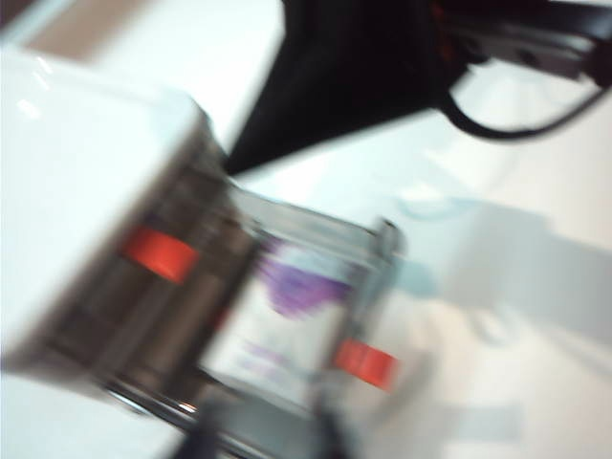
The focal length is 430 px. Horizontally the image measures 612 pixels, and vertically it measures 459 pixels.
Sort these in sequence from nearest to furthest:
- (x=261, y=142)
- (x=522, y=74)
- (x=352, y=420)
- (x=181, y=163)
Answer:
(x=261, y=142) < (x=181, y=163) < (x=352, y=420) < (x=522, y=74)

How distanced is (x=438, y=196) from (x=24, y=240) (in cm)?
26.1

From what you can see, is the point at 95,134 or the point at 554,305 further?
the point at 554,305

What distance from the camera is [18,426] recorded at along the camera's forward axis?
0.278 meters

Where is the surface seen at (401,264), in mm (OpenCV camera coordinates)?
(61, 24, 303)

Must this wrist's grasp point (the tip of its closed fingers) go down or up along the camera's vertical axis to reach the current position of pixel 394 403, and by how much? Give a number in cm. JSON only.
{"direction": "down", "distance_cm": 6.5}

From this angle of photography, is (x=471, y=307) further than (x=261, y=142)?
Yes

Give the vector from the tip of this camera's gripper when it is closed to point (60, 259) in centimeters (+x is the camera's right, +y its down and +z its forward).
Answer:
(-7.9, -2.8, 5.7)

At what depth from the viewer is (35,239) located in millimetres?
155

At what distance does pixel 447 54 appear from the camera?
0.141 meters

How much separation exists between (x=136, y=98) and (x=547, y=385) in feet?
0.881

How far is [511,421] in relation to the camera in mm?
250

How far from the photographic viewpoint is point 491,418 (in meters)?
0.252

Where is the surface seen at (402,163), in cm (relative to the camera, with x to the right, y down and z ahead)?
(7.0, -5.3, 34.4)

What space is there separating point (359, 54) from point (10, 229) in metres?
0.139

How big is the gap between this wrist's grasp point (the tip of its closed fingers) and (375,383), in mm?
121

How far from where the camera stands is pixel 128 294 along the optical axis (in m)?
0.195

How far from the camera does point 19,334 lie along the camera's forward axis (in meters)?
0.146

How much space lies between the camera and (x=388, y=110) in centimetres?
15.8

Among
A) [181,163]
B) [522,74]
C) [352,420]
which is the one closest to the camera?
[181,163]

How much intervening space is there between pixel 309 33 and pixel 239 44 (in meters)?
0.325

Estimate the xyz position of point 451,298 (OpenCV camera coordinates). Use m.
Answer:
(0.091, 0.045, 0.287)

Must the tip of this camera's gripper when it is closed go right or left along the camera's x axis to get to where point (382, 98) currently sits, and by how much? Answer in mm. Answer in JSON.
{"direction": "right", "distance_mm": 34}

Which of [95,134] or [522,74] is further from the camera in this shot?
[522,74]

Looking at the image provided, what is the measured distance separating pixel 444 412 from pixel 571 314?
10.3 centimetres

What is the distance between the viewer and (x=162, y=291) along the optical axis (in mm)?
215

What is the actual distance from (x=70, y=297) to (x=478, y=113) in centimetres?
32.3
